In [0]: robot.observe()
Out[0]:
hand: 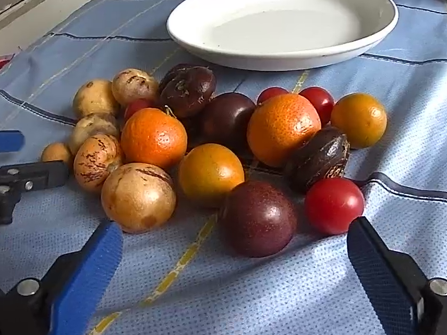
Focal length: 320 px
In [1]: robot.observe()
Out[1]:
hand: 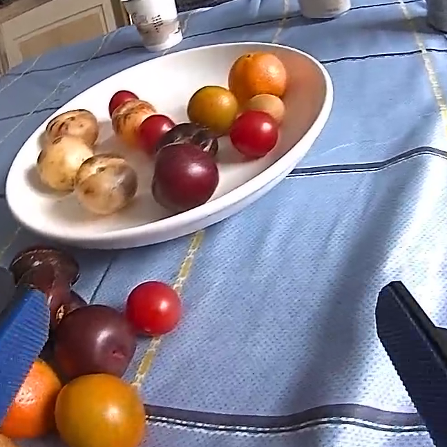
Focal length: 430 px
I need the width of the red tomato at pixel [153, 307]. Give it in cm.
2.8 centimetres
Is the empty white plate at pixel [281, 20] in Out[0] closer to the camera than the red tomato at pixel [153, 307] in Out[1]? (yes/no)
no
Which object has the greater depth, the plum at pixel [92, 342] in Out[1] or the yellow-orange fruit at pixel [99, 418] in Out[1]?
the plum
